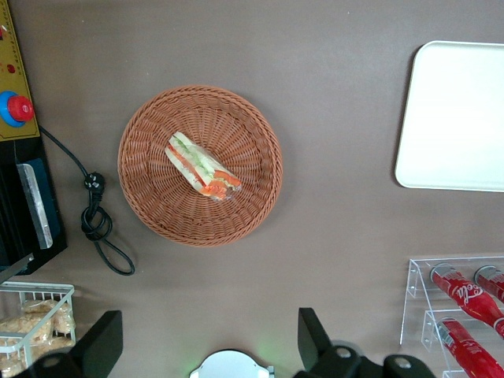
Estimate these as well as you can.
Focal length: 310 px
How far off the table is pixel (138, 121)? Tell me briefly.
Its height is 50 millimeters.

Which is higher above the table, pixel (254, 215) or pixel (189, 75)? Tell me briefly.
Pixel (254, 215) is higher.

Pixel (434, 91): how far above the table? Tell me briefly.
It's 0 millimeters up.

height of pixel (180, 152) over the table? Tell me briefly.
Its height is 29 millimeters.

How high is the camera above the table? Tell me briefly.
It's 593 millimeters up.

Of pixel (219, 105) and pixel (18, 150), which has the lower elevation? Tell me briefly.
It's pixel (219, 105).

